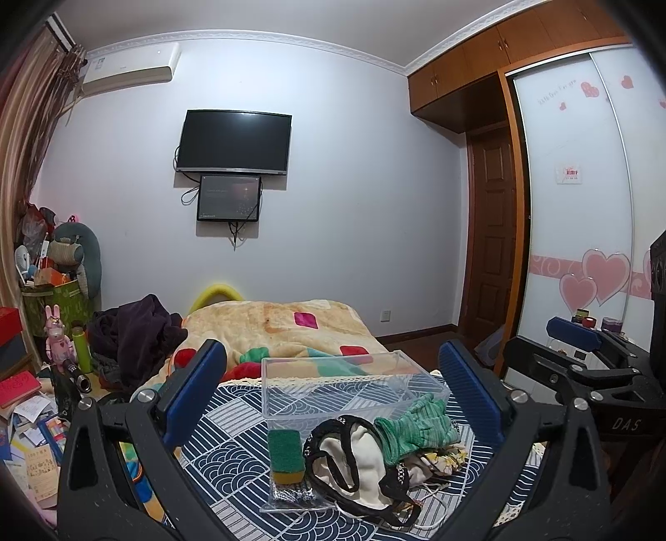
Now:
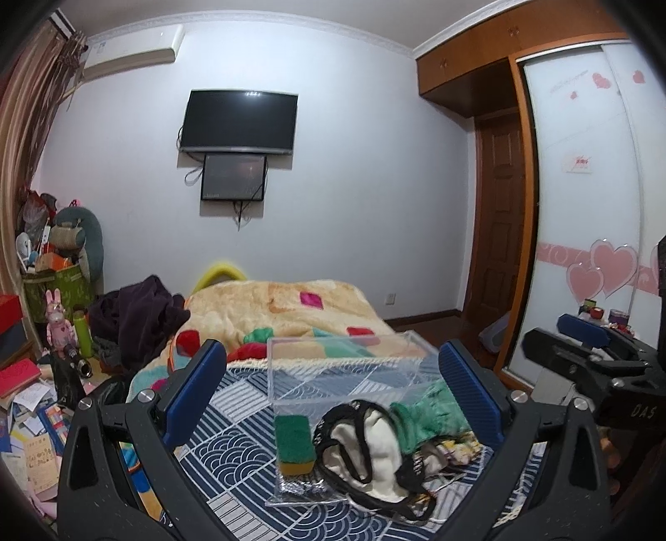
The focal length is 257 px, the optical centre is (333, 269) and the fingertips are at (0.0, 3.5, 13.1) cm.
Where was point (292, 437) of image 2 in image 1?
[284, 449]
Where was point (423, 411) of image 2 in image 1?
[406, 426]
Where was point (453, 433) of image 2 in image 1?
[436, 446]
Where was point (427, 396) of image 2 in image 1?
[410, 412]
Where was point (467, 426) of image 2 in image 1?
[450, 439]
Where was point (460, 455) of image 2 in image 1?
[443, 466]
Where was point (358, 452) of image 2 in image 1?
[345, 464]
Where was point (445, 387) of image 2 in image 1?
[428, 402]
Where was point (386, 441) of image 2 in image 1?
[372, 454]
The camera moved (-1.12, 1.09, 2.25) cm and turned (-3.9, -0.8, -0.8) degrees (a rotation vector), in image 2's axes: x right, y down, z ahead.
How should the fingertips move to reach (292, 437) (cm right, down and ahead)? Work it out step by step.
In image 1: (284, 449)
Lens distortion: too large to triangulate
Depth by eye ~ 20.3 cm
Right of the camera ~ -3.9 cm
Down from the camera ~ 15.9 cm
Offset = (right, down, depth) - fingertips = (-3.9, 15.9, 20.3) - (0.0, 3.5, 13.1) = (-3.9, 12.4, 7.2) cm
Would the fingertips close on that exact spot? no
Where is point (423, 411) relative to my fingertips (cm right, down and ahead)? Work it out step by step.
In image 1: (406, 426)
Lens distortion: too large to triangulate
Depth by eye ~ 22.1 cm
Right of the camera ~ 9.1 cm
Down from the camera ~ 14.5 cm
Offset = (right, down, depth) - fingertips = (9.1, 14.5, 22.1) - (0.0, 3.5, 13.1) = (9.1, 11.0, 9.0) cm
Would the fingertips close on that exact spot? no
